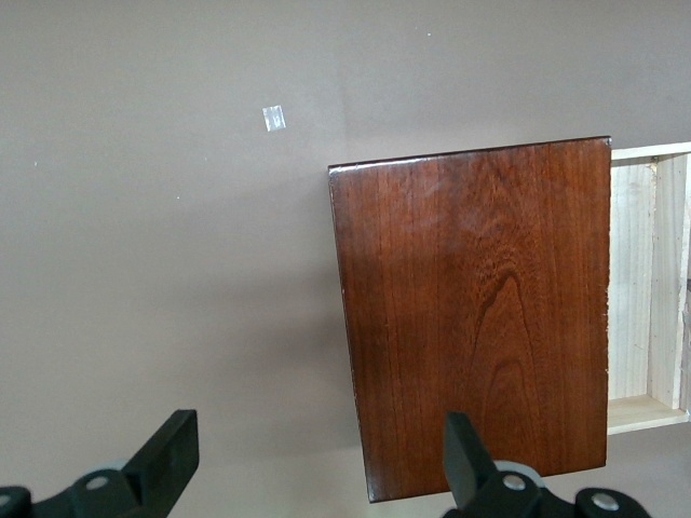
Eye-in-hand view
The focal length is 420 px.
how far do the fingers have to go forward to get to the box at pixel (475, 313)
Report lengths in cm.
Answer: About 23.1 centimetres
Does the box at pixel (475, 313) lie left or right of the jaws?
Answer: Right
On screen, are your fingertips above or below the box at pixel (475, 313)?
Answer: Below
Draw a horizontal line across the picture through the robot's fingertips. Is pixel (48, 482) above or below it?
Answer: Below
